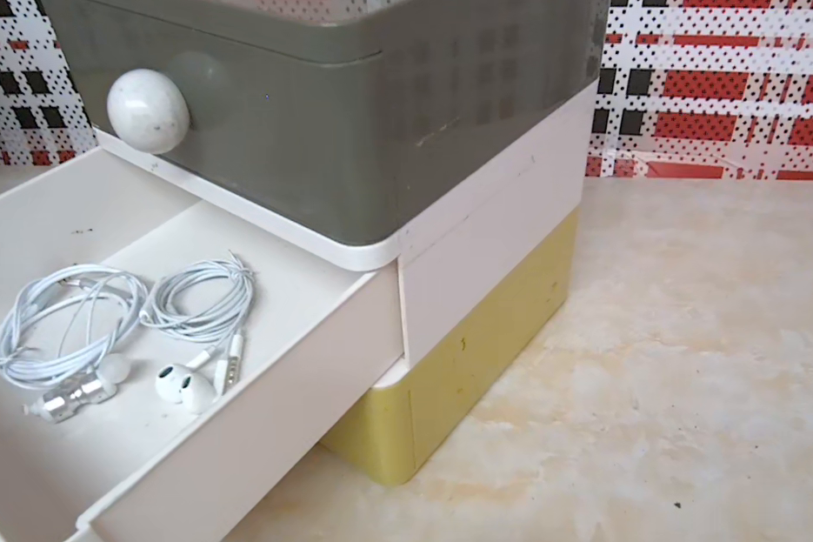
1. Stitching this image onto the right end of a panorama, would the white ball knob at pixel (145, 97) sit nearer the stitch line than the far edge? Answer in JSON.
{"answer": "yes"}
2. For the white ball knob to come late in a sideways sweep across the picture, which side should the sweep start on, right or left? Answer in JSON.
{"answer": "right"}
